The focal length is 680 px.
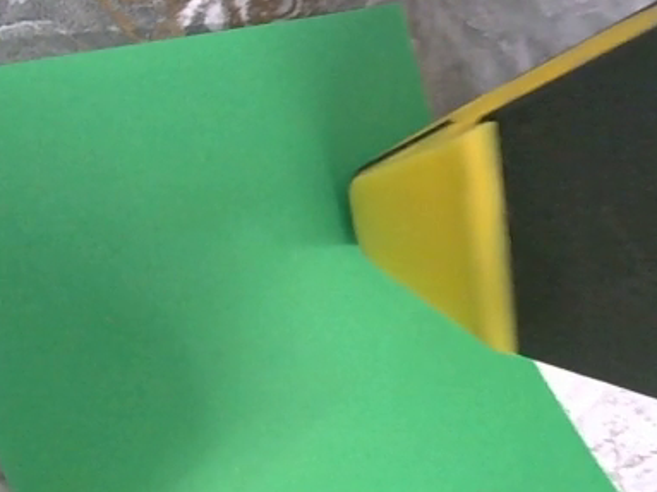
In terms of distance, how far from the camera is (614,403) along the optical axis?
17.3 cm

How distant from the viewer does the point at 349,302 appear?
128mm

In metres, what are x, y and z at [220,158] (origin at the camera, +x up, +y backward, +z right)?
(0.014, -0.115, -0.018)

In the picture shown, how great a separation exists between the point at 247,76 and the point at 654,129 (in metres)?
0.067

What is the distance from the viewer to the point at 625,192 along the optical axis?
0.280ft

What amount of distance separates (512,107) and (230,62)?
0.051 metres

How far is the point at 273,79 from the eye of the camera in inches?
4.76

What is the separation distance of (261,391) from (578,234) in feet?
0.197

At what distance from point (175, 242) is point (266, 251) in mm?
16

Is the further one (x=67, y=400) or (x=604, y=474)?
(x=604, y=474)

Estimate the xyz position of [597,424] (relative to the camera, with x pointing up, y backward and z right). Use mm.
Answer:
(-47, -168, 71)

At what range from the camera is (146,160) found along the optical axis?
0.109 metres

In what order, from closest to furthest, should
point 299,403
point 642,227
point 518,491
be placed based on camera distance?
point 642,227 → point 299,403 → point 518,491

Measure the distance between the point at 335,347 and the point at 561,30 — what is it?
10.0 centimetres

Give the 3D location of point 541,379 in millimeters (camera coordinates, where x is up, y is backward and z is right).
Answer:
(-32, -157, 51)

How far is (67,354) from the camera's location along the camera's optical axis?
10.1cm

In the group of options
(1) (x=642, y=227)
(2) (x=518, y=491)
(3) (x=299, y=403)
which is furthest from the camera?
(2) (x=518, y=491)

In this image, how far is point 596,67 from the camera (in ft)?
0.269

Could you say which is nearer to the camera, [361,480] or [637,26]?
[637,26]

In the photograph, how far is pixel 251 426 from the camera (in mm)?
116

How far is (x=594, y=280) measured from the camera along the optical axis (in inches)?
3.57

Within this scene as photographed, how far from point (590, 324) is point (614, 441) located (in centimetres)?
9.8

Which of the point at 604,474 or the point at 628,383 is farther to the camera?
the point at 604,474
